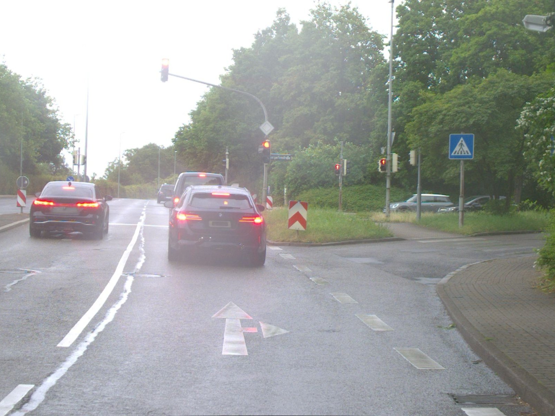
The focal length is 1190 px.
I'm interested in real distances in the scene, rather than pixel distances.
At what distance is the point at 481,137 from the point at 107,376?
31052 mm

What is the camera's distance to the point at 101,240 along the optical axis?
29471 millimetres

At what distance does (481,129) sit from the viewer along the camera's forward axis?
41518 millimetres

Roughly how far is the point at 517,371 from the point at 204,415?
2989 mm

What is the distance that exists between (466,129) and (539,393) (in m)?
33.8

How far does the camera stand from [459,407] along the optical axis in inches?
340

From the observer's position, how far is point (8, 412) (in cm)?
815

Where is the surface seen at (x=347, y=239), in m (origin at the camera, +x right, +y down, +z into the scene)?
(1.85, 0.84, 31.78)

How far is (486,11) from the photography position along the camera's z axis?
239 feet

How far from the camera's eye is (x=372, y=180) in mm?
73428

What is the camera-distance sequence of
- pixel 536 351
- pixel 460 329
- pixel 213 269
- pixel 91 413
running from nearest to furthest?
pixel 91 413, pixel 536 351, pixel 460 329, pixel 213 269

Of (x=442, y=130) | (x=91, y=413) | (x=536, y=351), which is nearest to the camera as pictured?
(x=91, y=413)

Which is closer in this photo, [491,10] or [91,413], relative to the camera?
[91,413]

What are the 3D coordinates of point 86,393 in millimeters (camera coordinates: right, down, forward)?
(-1446, 1393, 8968)

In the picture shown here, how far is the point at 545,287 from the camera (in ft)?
63.0

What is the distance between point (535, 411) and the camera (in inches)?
338

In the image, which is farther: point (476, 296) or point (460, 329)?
point (476, 296)

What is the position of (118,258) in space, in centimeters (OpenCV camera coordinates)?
(-307, 97, 2283)

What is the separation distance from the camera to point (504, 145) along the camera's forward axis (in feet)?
136

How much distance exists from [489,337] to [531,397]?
3.67 meters

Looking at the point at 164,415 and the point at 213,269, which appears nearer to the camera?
the point at 164,415

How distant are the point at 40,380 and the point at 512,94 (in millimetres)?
34445

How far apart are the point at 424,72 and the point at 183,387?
67442mm
